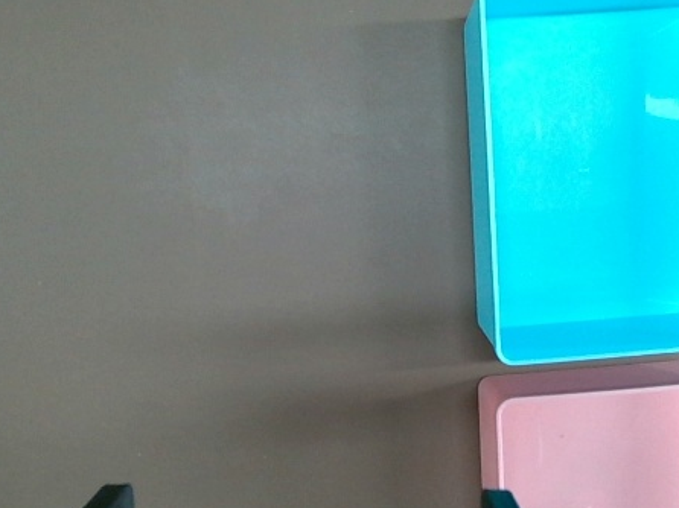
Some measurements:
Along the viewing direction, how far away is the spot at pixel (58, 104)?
The camera is 56 cm from the spot at pixel (58, 104).

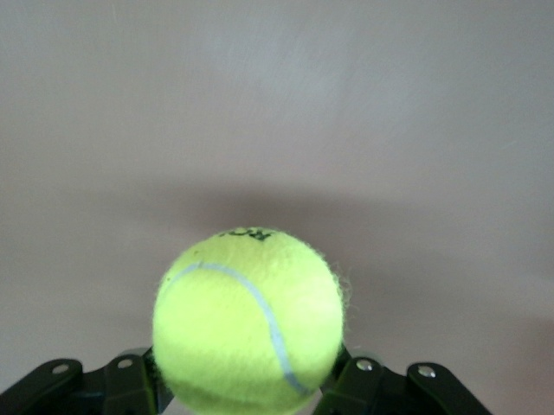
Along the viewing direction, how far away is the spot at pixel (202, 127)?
The camera is 22 cm from the spot at pixel (202, 127).

